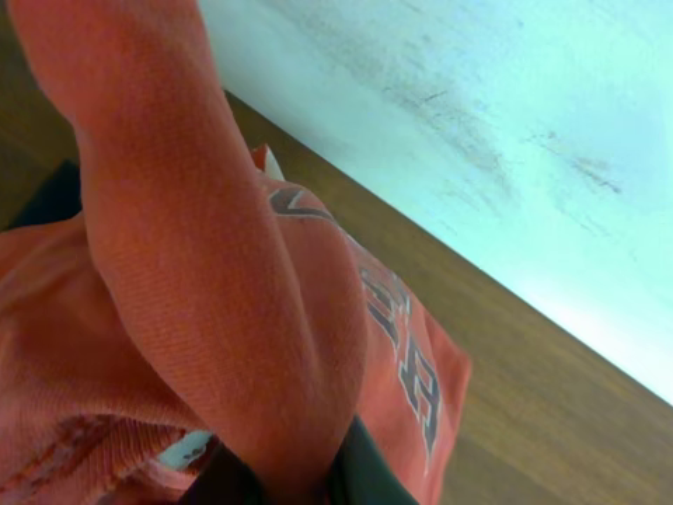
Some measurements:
<question>Is point (138,310) or point (536,68) the nearer one? Answer in a sentence.</question>
<answer>Measured from the camera, the closer of point (138,310) and point (536,68) is point (138,310).</answer>
<question>camera to point (621,152) distance pls
Report lengths in centimeters. Round it. Answer in a sentence.</question>
<answer>Point (621,152) lies at roughly 28 cm from the camera.</answer>
<question>Estimate depth: point (160,157). Report lengths in centimeters. Round it. Answer in a sentence.</question>
<answer>The distance from the camera to point (160,157) is 7 cm.</answer>
<question>What depth does the camera see point (153,101) at, in centimeters? Round it. Answer in a sentence.</question>
<answer>In this image, the depth of point (153,101) is roughly 7 cm.</answer>
